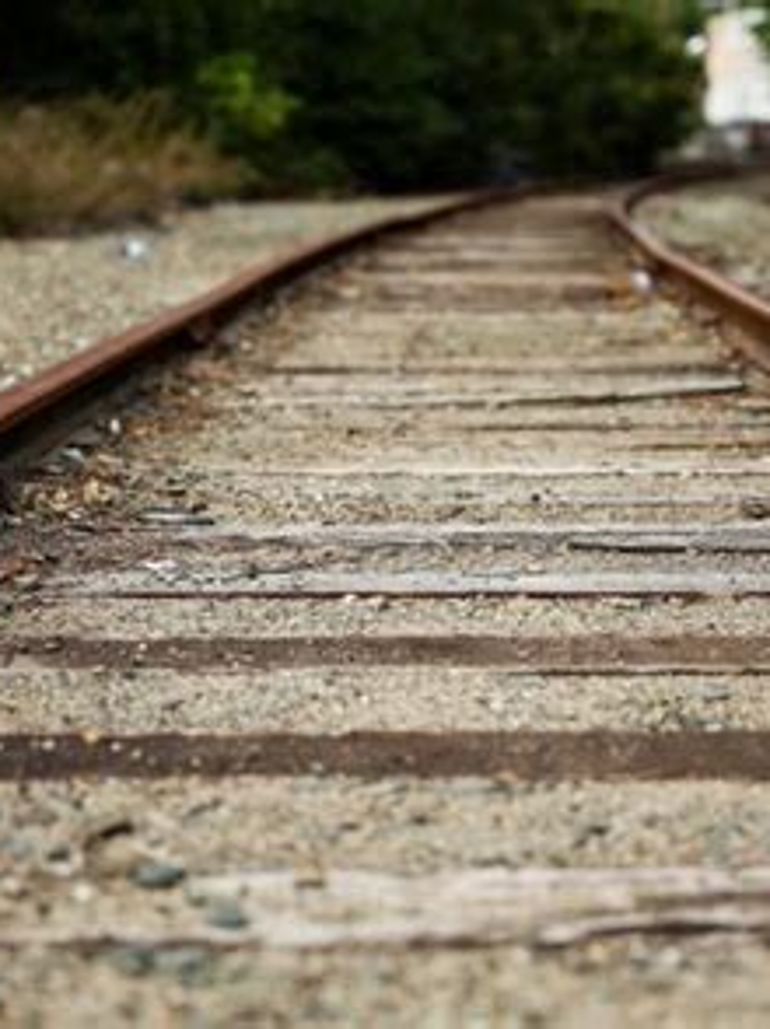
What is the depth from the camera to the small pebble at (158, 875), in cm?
246.1
